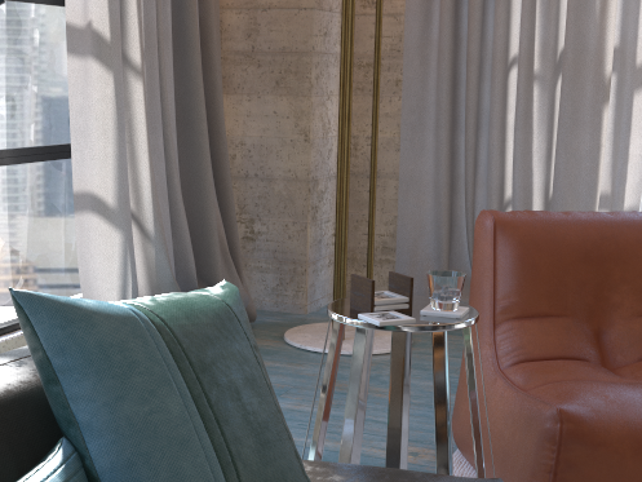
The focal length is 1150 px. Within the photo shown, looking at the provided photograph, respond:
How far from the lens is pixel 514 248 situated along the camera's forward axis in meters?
3.39

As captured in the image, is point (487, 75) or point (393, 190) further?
point (393, 190)

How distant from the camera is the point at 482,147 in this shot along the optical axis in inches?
216

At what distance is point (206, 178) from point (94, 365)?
3246 millimetres

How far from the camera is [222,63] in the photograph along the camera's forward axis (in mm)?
5540

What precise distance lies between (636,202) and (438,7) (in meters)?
1.31

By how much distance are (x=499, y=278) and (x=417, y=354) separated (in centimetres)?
147

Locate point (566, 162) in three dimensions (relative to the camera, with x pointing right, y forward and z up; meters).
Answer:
(1.10, 5.20, 0.35)

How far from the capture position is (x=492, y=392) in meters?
3.24

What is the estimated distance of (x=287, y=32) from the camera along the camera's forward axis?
540cm

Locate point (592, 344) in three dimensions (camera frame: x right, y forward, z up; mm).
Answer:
(791, 3362, -302)

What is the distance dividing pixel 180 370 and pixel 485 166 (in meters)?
3.91

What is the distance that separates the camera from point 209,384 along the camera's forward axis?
1.78 metres

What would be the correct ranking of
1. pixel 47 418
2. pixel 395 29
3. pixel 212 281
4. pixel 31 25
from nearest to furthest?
pixel 47 418, pixel 31 25, pixel 212 281, pixel 395 29

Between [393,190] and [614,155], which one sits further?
[393,190]

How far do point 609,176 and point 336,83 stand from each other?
54.6 inches

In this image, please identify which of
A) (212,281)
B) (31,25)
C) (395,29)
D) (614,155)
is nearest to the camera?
(31,25)

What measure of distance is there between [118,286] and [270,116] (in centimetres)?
136

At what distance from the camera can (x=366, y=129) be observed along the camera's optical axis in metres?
5.87

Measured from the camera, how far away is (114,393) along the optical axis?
1662 mm

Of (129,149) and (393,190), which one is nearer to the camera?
(129,149)

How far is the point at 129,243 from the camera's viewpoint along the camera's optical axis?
4.48 metres

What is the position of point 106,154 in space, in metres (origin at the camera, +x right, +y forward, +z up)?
(-0.83, 4.40, 0.33)
